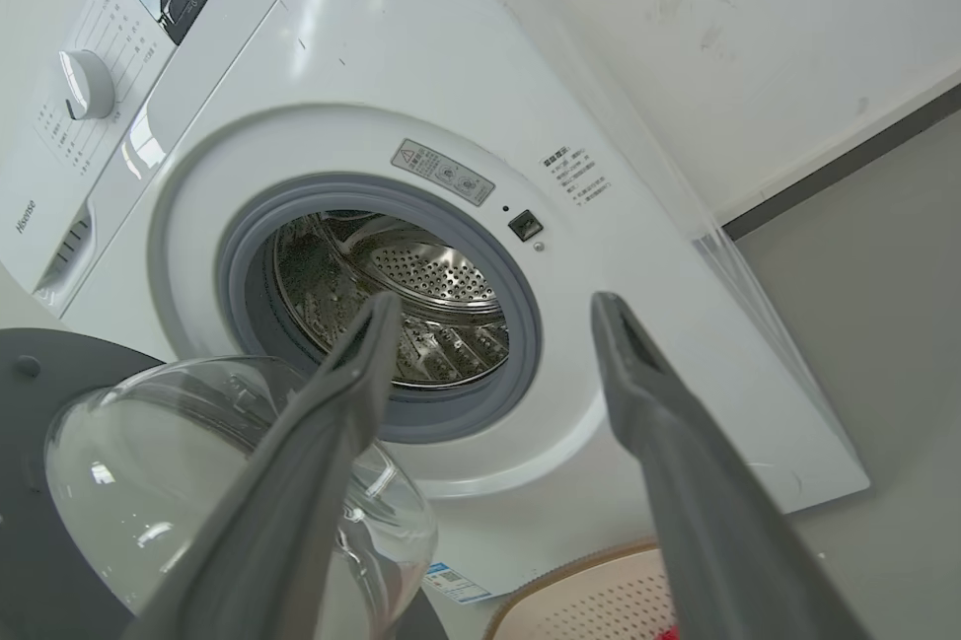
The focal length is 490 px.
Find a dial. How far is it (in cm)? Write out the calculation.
Pixel: (89, 81)
Edges: (83, 50), (92, 117)
Size in the image = √((92 - 83)² + (117 - 50)²) = 68 px
Real size ≈ 5.3 cm
Depth = focal length × real size / size in the image = 490 × 5.3 / 68 = 38.2 cm
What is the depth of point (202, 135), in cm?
40.8
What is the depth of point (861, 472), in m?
0.506
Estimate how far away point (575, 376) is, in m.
0.507
